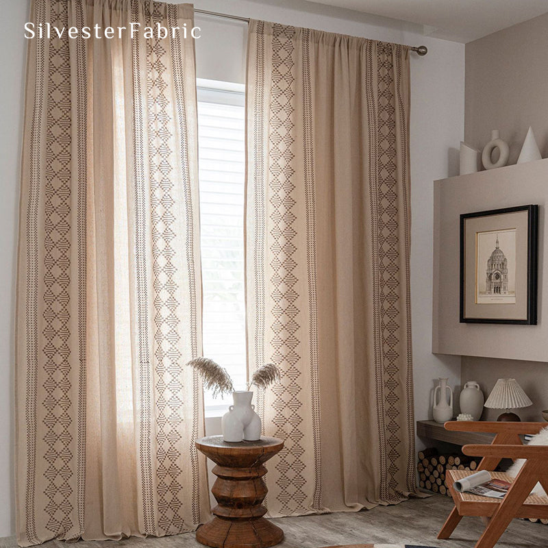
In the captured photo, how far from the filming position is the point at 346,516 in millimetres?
3729

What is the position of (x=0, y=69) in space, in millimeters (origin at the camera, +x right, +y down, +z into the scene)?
(-1217, -909, 3238)

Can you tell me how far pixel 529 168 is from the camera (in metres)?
3.77

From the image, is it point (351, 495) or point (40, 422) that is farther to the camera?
point (351, 495)

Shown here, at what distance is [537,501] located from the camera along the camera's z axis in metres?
2.96

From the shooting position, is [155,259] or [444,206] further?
[444,206]

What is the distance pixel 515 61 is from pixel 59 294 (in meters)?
2.80

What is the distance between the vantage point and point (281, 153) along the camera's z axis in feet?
12.4

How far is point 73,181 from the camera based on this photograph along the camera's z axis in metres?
3.28

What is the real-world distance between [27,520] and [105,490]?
0.35 metres

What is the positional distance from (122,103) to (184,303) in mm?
989

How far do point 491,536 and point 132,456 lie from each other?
162 cm

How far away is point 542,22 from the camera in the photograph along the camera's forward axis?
396cm

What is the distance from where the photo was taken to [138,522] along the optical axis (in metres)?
3.38

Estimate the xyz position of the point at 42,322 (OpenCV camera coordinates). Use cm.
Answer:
(-103, 21, 324)

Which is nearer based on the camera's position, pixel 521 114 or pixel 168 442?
pixel 168 442

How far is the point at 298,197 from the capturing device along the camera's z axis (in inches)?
150

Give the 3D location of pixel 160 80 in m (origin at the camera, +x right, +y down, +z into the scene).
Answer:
(-0.54, -0.93, 3.50)

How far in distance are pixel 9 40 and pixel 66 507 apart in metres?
2.11

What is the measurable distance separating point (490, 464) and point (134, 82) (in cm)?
242

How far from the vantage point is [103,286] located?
130 inches
